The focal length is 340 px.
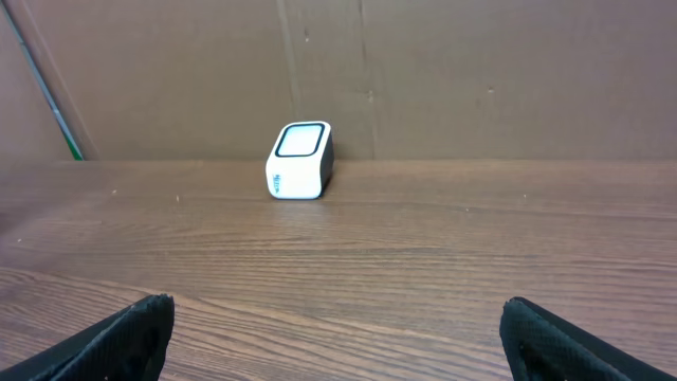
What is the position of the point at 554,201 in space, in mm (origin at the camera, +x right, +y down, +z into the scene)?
(286, 16, 444)

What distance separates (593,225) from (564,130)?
0.202 meters

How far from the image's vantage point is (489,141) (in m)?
0.574

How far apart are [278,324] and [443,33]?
1.541 feet

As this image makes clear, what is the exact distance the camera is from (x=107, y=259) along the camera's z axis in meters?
0.461

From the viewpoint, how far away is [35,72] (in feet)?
2.815

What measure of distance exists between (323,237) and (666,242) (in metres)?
0.369

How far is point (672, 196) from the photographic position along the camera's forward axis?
0.422 m

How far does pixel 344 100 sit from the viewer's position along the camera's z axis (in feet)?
2.037

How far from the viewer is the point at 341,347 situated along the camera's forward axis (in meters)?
0.292

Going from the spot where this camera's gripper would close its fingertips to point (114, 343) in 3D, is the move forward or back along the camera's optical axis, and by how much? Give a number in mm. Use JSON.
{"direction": "back", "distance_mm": 23}

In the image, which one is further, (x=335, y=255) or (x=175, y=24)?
(x=175, y=24)

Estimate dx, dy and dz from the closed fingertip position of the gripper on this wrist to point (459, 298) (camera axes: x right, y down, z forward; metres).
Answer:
(0.117, 0.069, 0.228)

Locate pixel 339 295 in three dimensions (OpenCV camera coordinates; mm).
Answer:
(4, 108, 347)

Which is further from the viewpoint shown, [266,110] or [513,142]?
[266,110]

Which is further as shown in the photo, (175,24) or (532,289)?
(175,24)

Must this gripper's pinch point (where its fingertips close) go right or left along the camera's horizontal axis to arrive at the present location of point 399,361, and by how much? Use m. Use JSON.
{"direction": "right", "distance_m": 0.051}

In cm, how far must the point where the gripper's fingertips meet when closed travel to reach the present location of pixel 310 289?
27.6

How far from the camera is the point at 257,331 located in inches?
12.55

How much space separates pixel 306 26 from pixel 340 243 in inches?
15.01

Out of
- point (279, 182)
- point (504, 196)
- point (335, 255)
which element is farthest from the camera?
point (279, 182)

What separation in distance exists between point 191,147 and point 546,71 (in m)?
0.714

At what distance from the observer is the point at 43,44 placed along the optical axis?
2.637 ft

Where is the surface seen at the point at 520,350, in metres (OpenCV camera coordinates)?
(0.047, 0.041, 0.085)

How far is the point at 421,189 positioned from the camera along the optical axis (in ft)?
1.710

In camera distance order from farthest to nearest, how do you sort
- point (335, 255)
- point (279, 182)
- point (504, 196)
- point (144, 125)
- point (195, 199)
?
point (144, 125) → point (195, 199) → point (279, 182) → point (504, 196) → point (335, 255)

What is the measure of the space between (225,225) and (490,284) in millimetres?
355
